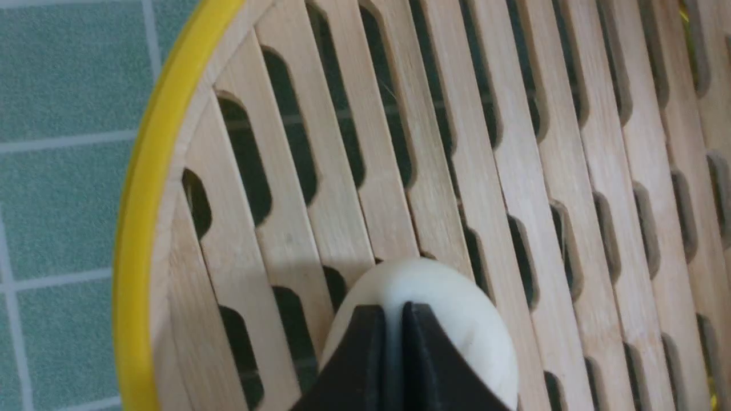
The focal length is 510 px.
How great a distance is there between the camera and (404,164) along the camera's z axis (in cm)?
14.8

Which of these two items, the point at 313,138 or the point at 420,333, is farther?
the point at 313,138

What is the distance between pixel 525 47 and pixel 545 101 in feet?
0.056

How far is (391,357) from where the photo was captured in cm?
10.7

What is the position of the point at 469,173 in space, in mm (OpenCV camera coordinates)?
(28, -11, 145)

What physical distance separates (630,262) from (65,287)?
0.167 m

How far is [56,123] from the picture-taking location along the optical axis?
5.65 inches

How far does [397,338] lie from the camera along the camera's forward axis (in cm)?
10.9

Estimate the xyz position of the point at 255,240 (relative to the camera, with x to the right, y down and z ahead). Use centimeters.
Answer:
(-2.8, 0.7, 13.0)

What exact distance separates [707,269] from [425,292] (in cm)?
11.1

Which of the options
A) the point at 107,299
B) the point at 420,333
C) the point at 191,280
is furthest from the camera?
the point at 107,299

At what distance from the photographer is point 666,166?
0.530 feet

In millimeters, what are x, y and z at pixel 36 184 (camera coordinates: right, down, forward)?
(-91, -8, 143)

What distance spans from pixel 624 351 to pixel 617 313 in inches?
0.52

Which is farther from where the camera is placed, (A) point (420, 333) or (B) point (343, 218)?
(B) point (343, 218)

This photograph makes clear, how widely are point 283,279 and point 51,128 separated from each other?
0.256 ft

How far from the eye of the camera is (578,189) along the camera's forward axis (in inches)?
6.02

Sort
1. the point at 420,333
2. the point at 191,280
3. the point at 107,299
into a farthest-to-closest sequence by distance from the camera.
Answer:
1. the point at 107,299
2. the point at 191,280
3. the point at 420,333

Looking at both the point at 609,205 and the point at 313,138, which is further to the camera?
the point at 609,205

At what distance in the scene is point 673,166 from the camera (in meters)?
0.164

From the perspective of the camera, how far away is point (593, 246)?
156 mm

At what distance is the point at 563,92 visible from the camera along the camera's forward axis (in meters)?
0.151

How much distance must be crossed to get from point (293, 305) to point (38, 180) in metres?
0.079
